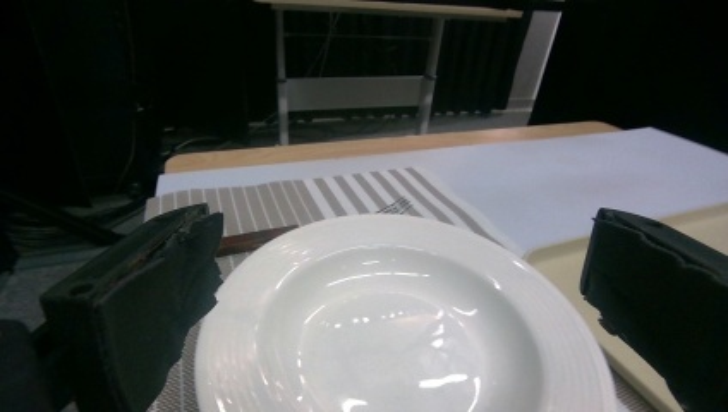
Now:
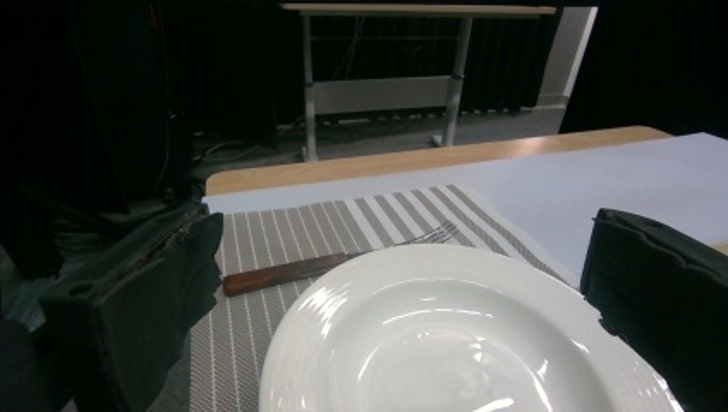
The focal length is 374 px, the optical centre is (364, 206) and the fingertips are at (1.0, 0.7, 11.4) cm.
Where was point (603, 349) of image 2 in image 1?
[541, 315]
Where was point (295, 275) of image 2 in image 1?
[247, 245]
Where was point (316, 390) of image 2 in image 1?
[258, 344]
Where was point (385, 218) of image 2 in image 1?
[342, 196]
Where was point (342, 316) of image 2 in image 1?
[286, 279]
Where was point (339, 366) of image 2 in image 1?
[281, 324]
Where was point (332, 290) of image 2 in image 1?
[278, 254]
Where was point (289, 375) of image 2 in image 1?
[229, 331]
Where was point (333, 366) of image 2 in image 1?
[276, 324]
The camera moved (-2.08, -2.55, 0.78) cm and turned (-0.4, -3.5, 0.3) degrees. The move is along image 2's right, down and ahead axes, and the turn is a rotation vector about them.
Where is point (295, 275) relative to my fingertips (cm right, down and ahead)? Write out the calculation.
Match in image 1: (247, 245)
Lens distortion: small
Corrected for the turn = (247, 245) rotated by (0.4, 3.5, -0.3) degrees = (272, 242)
Disparity in y = 242 - 275 = -33 px
Pixels from centre = 242 - 206 = 36 px
Depth = (focal length × move down - pixels from centre × move ahead) / disparity = (374 × (-2.55) - 36 × 0.78) / (-33) = (-953.7 - 28.08) / (-33) = -981.78 / (-33) = 29.8 cm
Right of the camera = (x - centre x) × depth / focal length = (295 - 364) × 29.8 / 374 = -5.5 cm
Down from the camera = (y - centre y) × depth / focal length = (275 - 206) × 29.8 / 374 = 5.5 cm
From the fingertips = (right, down, depth) - fingertips = (-5.5, 5.5, 29.8) - (1.0, 0.7, 11.4) = (-6.5, 4.8, 18.4) cm
Is that point where the fingertips would close? no
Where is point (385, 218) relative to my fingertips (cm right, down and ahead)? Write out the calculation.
Match in image 1: (342, 196)
Lens distortion: small
Corrected for the turn = (342, 196) rotated by (0.4, 3.5, -0.3) degrees = (365, 193)
Disparity in y = 193 - 218 = -25 px
Pixels from centre = 193 - 206 = -13 px
Depth = (focal length × move down - pixels from centre × move ahead) / disparity = (374 × (-2.55) - (-13) × 0.78) / (-25) = (-953.7 - (-10.14)) / (-25) = -943.56 / (-25) = 37.7 cm
Right of the camera = (x - centre x) × depth / focal length = (385 - 364) × 37.7 / 374 = 2.1 cm
Down from the camera = (y - centre y) × depth / focal length = (218 - 206) × 37.7 / 374 = 1.2 cm
From the fingertips = (right, down, depth) - fingertips = (2.1, 1.2, 37.7) - (1.0, 0.7, 11.4) = (1.1, 0.5, 26.3) cm
Is that point where the fingertips would close? no
